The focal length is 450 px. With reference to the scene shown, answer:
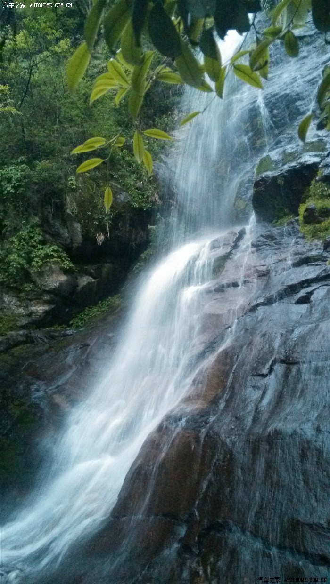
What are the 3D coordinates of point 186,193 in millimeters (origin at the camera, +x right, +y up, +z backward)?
(632, 2856, -13016)

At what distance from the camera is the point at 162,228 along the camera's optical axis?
1191 cm

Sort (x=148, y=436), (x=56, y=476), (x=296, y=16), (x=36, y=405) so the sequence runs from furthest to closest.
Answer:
(x=36, y=405)
(x=56, y=476)
(x=148, y=436)
(x=296, y=16)

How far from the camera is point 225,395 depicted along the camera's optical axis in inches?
203

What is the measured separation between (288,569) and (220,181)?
11.0 m

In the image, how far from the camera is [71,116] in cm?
1249

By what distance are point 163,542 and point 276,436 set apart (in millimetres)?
1353

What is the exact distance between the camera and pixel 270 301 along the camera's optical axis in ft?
21.9

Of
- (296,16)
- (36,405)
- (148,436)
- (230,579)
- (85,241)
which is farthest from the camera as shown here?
(85,241)

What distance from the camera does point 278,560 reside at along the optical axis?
3227 mm

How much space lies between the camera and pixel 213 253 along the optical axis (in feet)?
30.9

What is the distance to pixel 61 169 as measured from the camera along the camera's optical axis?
36.3ft

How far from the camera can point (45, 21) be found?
12.7m

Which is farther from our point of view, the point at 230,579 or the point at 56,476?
the point at 56,476

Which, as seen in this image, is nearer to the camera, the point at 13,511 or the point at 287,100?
the point at 13,511

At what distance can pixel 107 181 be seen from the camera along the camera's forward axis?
5.39 ft

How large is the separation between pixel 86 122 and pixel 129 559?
11.2 metres

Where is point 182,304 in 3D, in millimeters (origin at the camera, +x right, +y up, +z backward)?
(335, -241, -8539)

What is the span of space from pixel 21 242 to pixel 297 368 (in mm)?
7588

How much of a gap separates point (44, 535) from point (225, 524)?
256 cm

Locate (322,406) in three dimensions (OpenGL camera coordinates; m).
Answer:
(1.45, -1.05, -4.15)

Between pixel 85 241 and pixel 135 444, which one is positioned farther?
pixel 85 241

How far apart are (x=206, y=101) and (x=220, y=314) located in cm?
1145
